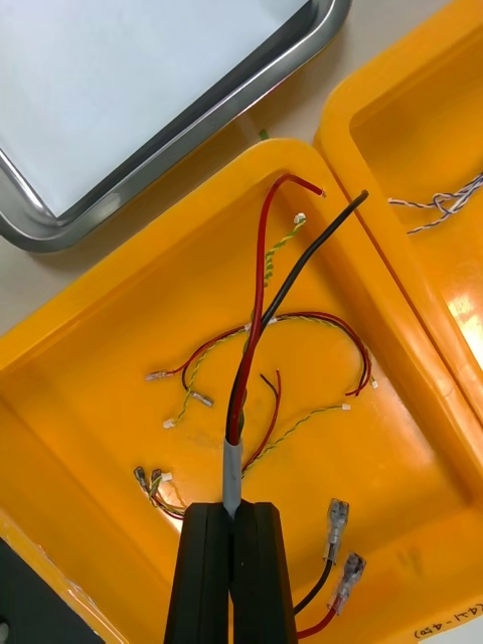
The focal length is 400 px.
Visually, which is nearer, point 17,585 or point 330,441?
point 330,441

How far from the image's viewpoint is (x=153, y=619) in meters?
0.319

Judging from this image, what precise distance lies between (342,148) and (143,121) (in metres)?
0.133

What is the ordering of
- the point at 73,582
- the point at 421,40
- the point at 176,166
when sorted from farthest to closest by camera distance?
the point at 73,582 → the point at 176,166 → the point at 421,40

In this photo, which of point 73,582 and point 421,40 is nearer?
point 421,40

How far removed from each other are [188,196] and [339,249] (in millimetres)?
85

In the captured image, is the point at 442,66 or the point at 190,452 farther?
the point at 190,452

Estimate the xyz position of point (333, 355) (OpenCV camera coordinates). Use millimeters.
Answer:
(74, 25, 294)

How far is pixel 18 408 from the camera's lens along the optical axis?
31.3cm

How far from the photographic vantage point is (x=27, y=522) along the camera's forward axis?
27.3 cm

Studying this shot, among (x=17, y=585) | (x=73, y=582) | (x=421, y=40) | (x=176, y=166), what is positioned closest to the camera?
(x=421, y=40)

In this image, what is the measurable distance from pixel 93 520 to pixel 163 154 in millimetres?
286

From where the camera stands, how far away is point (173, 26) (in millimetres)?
240

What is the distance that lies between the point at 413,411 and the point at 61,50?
1.137ft

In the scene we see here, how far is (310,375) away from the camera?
0.298 m

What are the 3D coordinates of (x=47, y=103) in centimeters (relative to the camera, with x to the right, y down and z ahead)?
(-11.9, -14.1, 25.4)

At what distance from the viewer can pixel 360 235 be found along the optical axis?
0.686 ft

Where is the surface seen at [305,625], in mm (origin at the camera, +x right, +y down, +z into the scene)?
(60, 251, 324)

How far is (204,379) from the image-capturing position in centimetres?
30.1

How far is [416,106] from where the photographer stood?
0.814 ft

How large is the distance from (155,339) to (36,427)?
126 mm

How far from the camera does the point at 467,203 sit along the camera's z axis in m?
0.262

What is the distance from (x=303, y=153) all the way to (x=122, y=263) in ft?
0.361
